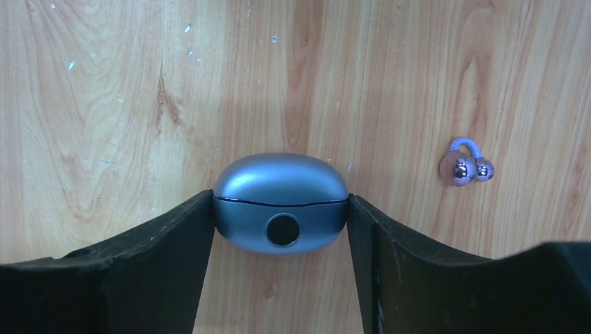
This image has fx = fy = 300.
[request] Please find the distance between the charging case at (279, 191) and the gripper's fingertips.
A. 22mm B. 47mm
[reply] A
